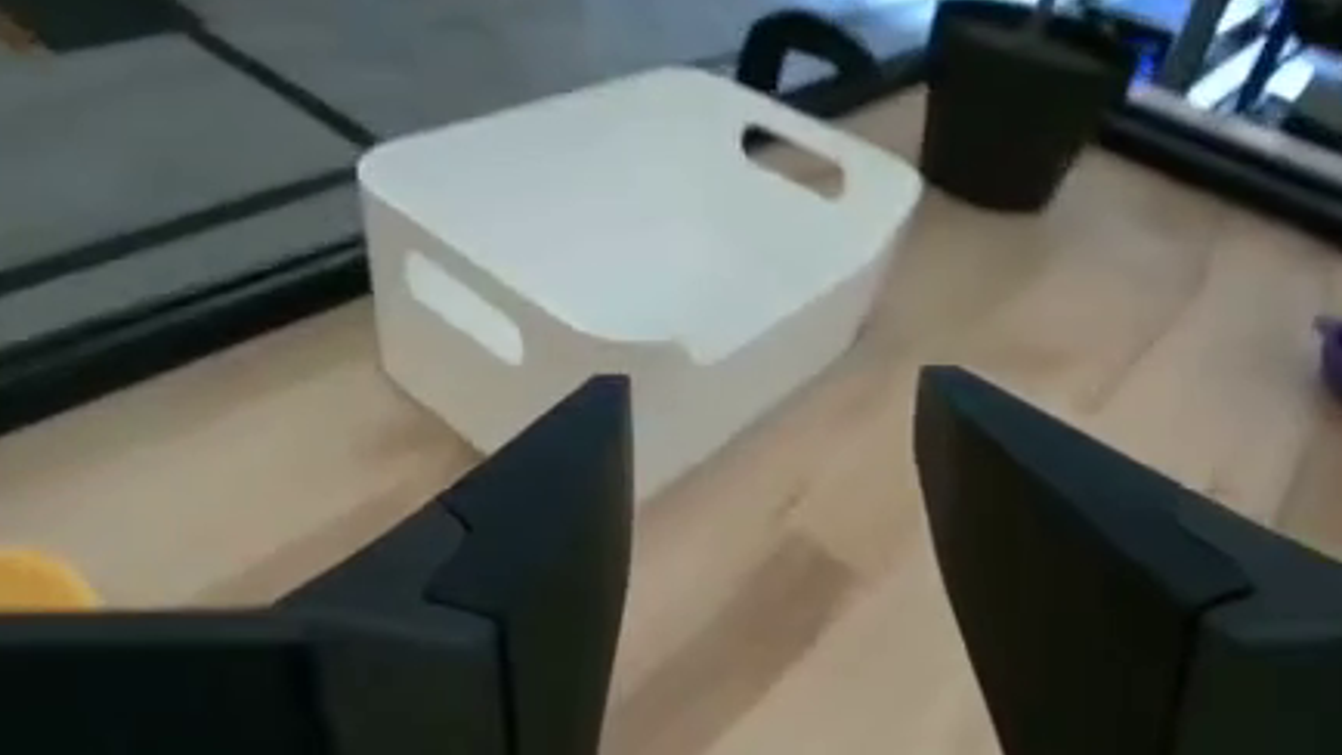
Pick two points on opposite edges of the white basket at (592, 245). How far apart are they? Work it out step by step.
Real size ≈ 19.9 cm
Edges: (366, 158), (827, 363)
Size in pixels = √((827 - 366)² + (363 - 158)²) = 505 px
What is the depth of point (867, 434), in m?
0.41
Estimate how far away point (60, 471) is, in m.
0.34
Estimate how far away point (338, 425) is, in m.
0.38
